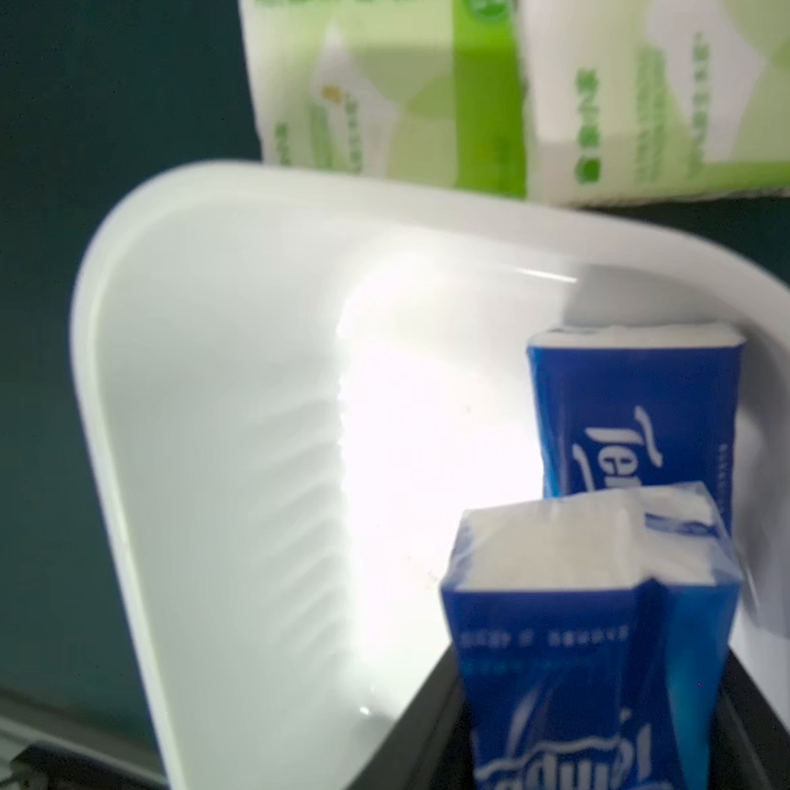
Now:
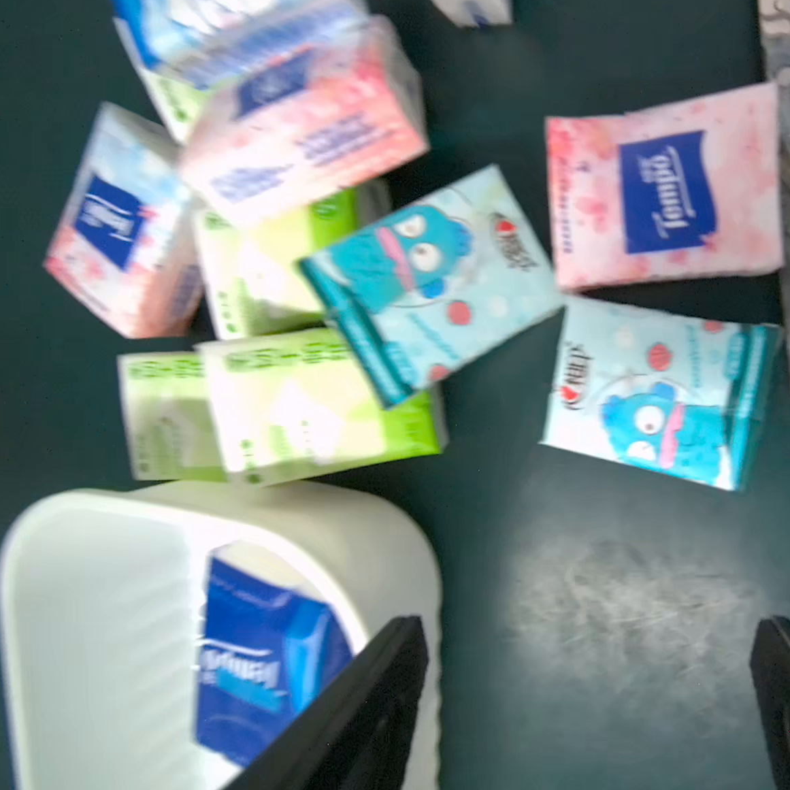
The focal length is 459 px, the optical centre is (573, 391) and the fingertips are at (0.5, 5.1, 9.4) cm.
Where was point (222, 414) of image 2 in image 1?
[541, 16]
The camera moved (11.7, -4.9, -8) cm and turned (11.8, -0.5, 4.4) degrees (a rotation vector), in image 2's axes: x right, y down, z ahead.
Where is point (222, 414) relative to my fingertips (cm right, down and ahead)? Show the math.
Same point in image 1: (541, 16)
Lens distortion: small
Corrected for the turn = (541, 16) rotated by (-11.8, 0.5, -4.4) degrees = (527, 156)
Parallax in x = 527 - 222 = 305 px
Pixels from centre = 527 - 573 = -46 px
Depth = (focal length * move right - pixels from centre * move ahead) / parallax = (459 * 11.7 - (-46) * (-8)) / 305 = (5370.3 - 368) / 305 = 5002.3 / 305 = 16.4 cm
Right of the camera = (x - centre x) * depth / focal length = (222 - 573) * 16.4 / 459 = -12.5 cm
Down from the camera = (y - centre y) * depth / focal length = (414 - 391) * 16.4 / 459 = 0.8 cm
From the fingertips = (right, down, depth) - fingertips = (-12.5, 0.8, 16.4) - (0.5, 5.1, 9.4) = (-13.0, -4.3, 7.0) cm
Would closing now pinch that exact spot? no
